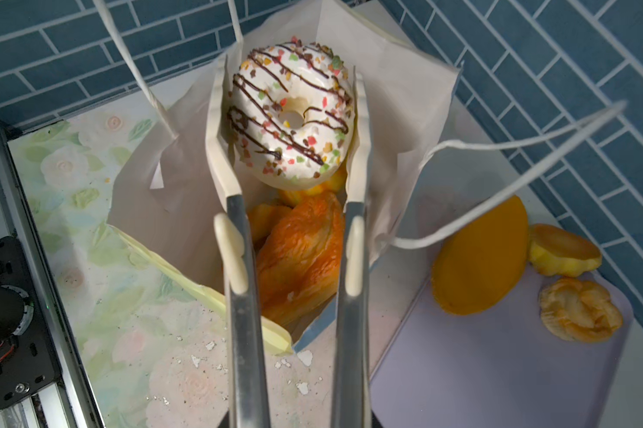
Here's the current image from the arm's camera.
If the robot picked up the doughnut, which horizontal direction would it need to carry it to reach the lavender tray @ [478, 388]? right
Is the hand placed to the right of the oval loaf? Return a boolean. False
From the camera's point of view, does the orange croissant need to move closer or farther to get to the oval loaf? farther
The orange croissant doesn't move. Which way, right or left, does the lavender tray @ [478, 388] need to travel in the image to reach it? left
Relative to where the lavender tray @ [478, 388] is, is the orange croissant closer to the lens or farther from it? closer
Would you say the doughnut is farther from the viewer than the orange croissant, or closer to the viewer? closer
Relative to the photo, should the doughnut be pushed down or up so it arrives at the lavender tray @ [478, 388]? down
